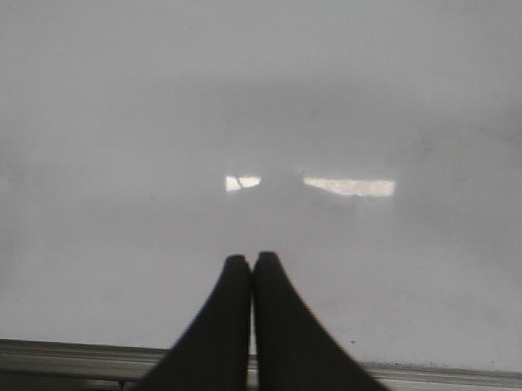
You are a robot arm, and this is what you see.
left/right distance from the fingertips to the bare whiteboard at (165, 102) left: 0.050 meters
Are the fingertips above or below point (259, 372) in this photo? above
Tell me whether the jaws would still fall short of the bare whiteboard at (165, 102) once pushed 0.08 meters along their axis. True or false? true
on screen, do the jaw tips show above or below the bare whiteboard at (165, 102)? below
